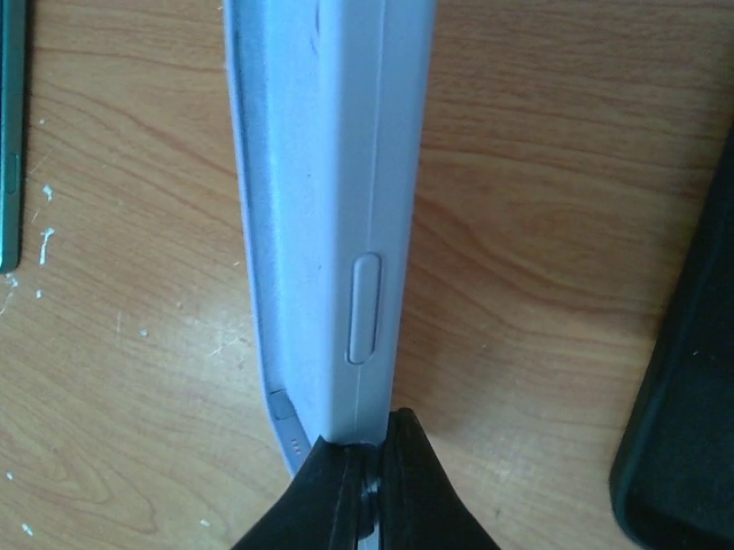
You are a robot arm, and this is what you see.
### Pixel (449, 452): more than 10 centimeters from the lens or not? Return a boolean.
true

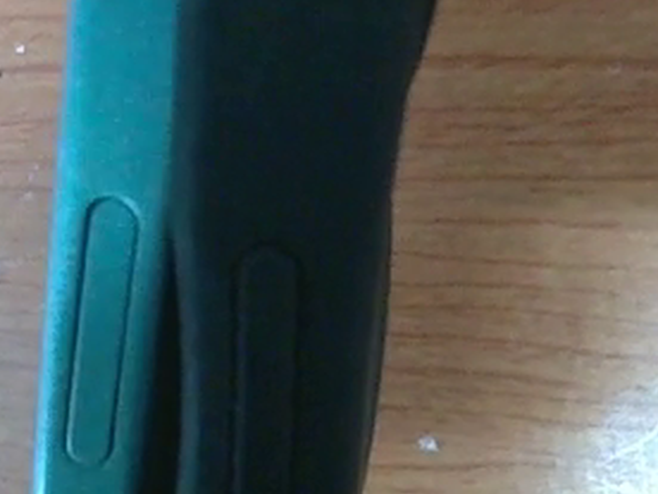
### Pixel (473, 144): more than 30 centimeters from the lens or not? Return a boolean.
false

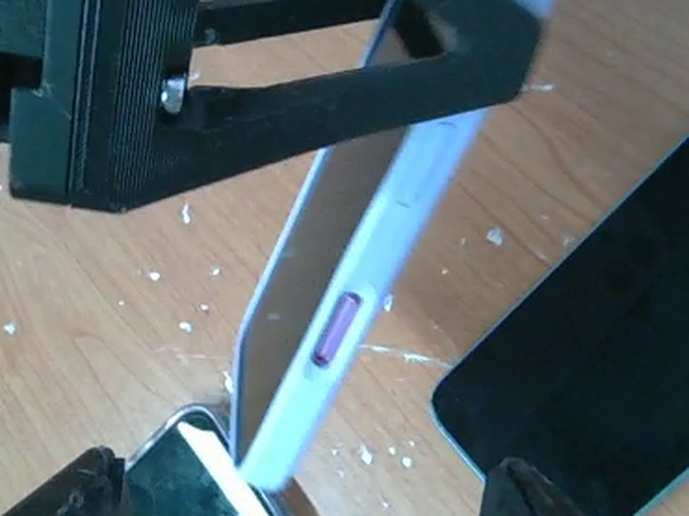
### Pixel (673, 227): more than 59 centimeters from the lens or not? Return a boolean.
false

